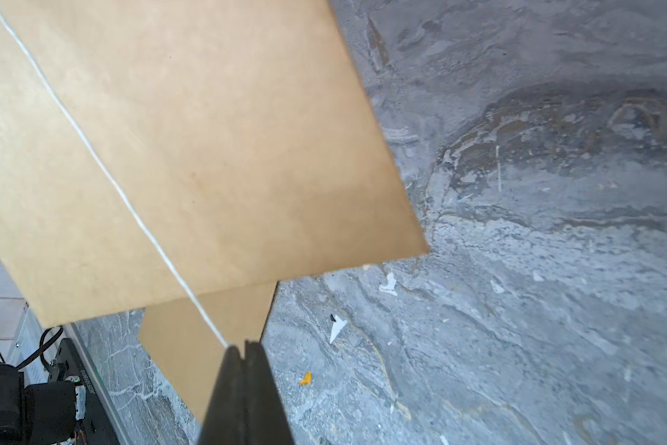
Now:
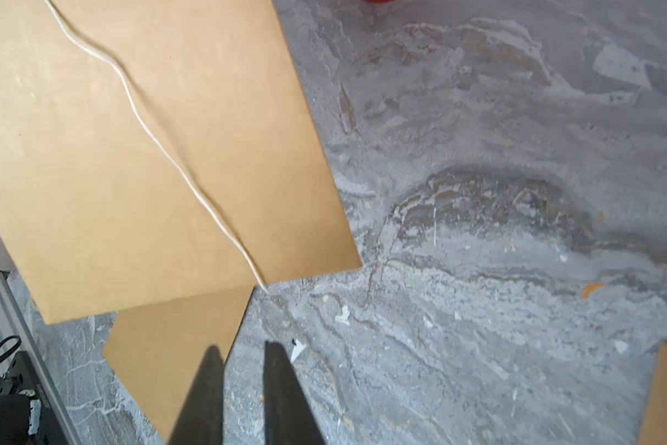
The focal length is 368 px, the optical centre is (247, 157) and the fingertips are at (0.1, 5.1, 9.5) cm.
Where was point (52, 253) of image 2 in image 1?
[36, 247]
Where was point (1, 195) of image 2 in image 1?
out of view
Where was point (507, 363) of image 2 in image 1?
[613, 334]
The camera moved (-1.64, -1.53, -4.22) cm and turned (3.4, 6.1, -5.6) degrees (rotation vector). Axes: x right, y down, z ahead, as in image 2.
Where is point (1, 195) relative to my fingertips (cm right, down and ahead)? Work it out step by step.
Same point in image 1: out of view, so can't triangulate
Depth ≈ 17.6 cm
Right of the camera = (x - centre x) × depth / focal length = (1 - 247) × 17.6 / 368 = -11.8 cm
Down from the camera = (y - centre y) × depth / focal length = (195 - 157) × 17.6 / 368 = 1.8 cm
Offset = (right, down, depth) - fingertips = (-11.8, 1.8, 17.6) - (0.1, 5.1, 9.5) = (-11.9, -3.3, 8.1) cm
Between the fingers? no
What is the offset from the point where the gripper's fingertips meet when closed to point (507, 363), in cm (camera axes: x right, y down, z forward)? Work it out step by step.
Same point in image 1: (613, 334)
Lens distortion: small
Without the rotation = (613, 334) rotated by (-3.4, -6.1, 5.6) degrees = (534, 375)
Disparity in x = 534 - 507 = 27 px
Pixels from centre = 534 - 247 = 287 px
Depth = (focal length × move right - pixels from centre × move ahead) / disparity = (368 × (-1.64) - 287 × (-4.22)) / 27 = (-603.52 - (-1211.14)) / 27 = 607.62 / 27 = 22.5 cm
Right of the camera ≈ 16.1 cm
Down from the camera ≈ 11.9 cm
Offset = (right, down, depth) - fingertips = (16.1, 11.9, 22.5) - (0.1, 5.1, 9.5) = (16.0, 6.8, 13.0) cm
Between the fingers? no
